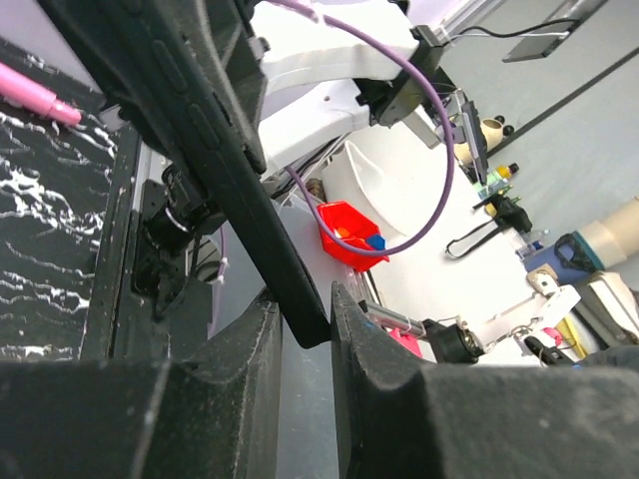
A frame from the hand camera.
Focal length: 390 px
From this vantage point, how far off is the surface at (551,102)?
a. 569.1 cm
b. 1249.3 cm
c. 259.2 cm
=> c. 259.2 cm
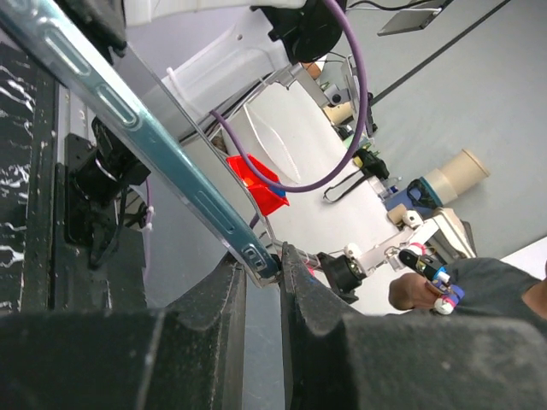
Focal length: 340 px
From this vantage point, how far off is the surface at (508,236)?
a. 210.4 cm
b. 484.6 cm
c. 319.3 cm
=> a. 210.4 cm
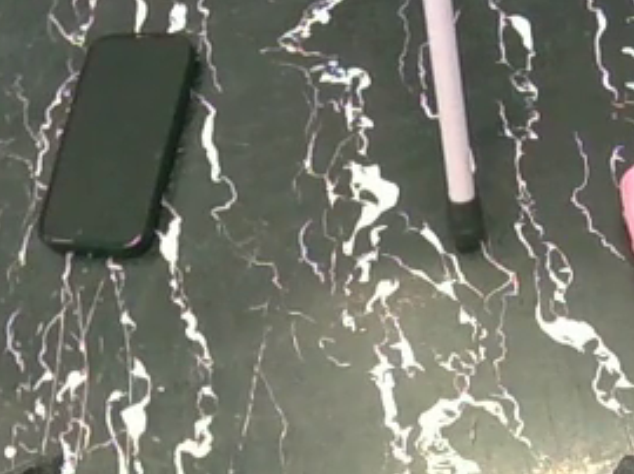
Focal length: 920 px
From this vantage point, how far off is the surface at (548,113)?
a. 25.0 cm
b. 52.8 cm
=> b. 52.8 cm
